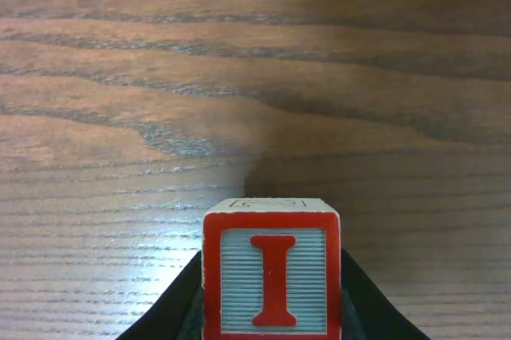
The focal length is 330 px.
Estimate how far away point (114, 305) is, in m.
0.119
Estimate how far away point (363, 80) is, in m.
0.108
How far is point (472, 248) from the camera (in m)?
0.108
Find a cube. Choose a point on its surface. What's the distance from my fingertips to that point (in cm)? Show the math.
Where the fingertips would meet: pixel (265, 276), depth ≈ 9.5 cm
Cube: pixel (272, 243), depth ≈ 7.1 cm
Forward = object depth − fingertip depth = 7.1 − 9.5 = -2.4 cm
Right of the fingertips ≈ 0.2 cm
Down from the fingertips ≈ -1.6 cm
Total distance = √(forward² + right² + down²) = √((-2.4)² + 0.2² + (-1.6)²) = 2.9 cm
